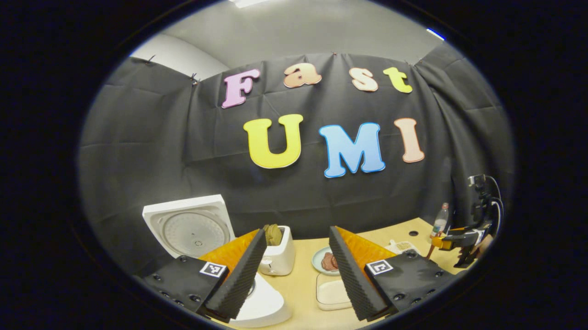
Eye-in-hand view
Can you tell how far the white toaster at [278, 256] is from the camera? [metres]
0.425 m

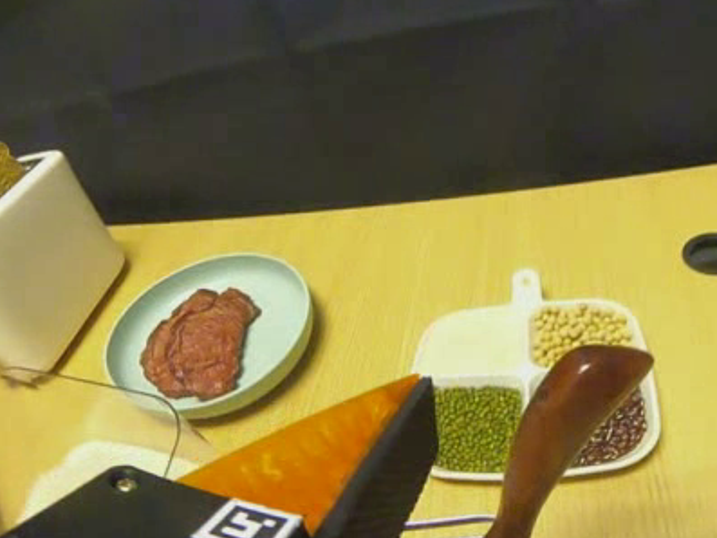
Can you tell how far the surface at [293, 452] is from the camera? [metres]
0.124 m

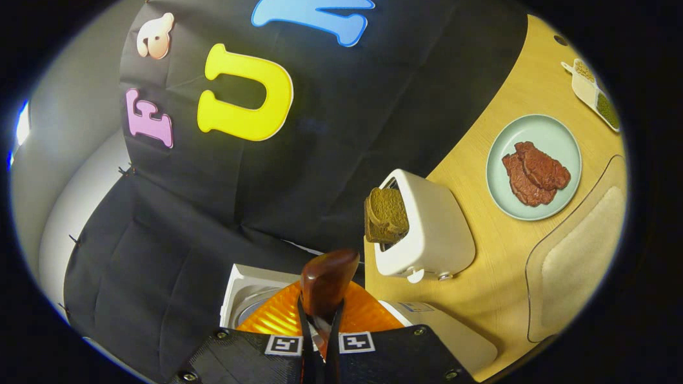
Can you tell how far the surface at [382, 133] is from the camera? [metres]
0.542 m

